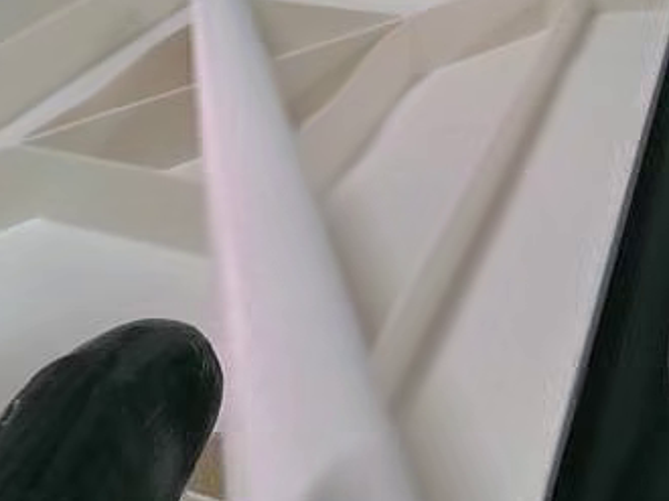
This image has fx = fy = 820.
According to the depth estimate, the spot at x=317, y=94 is 33.5 cm from the camera.
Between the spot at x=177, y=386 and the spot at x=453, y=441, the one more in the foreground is the spot at x=177, y=386.
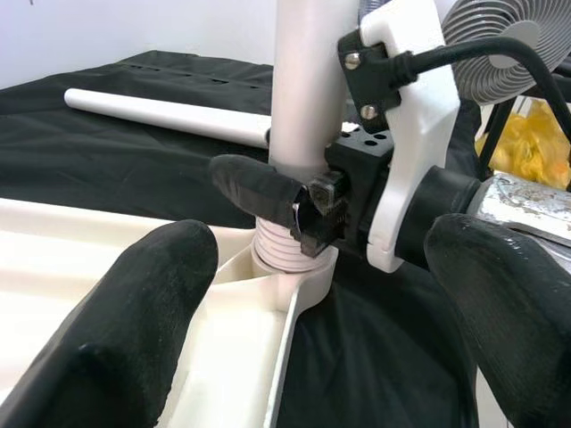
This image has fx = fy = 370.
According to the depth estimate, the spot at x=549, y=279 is 6.4 cm from the camera.
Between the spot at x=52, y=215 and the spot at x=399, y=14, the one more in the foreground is the spot at x=399, y=14.
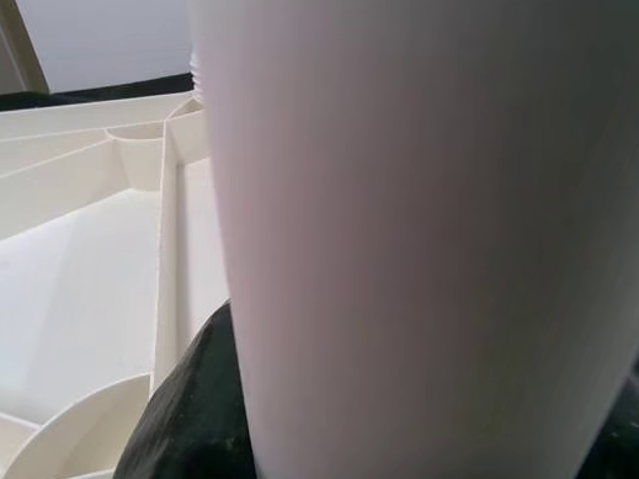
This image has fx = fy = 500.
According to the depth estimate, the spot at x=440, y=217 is 4.6 cm from the camera.
